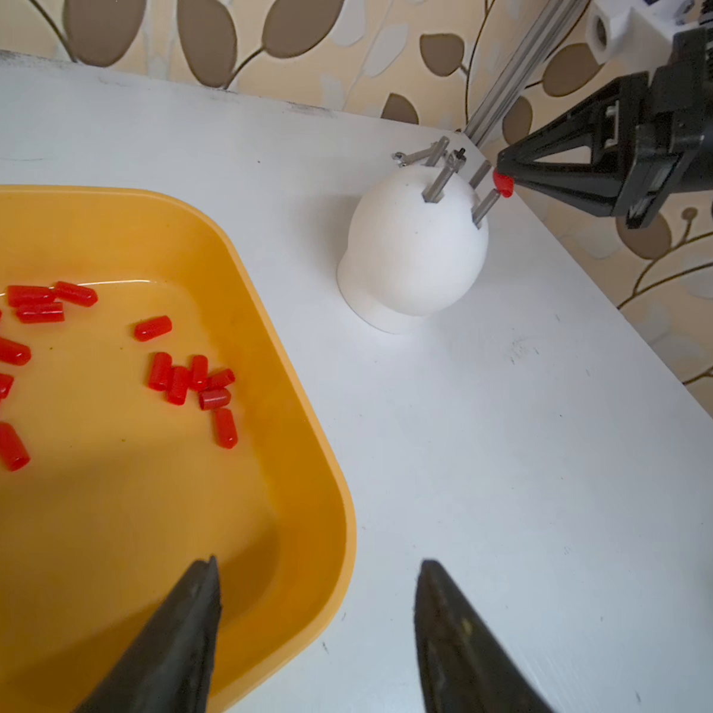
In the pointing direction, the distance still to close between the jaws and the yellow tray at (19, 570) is 5.7 cm.
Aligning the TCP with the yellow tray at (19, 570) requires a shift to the left.
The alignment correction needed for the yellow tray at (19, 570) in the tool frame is 13.5 cm to the left and 7.5 cm down.
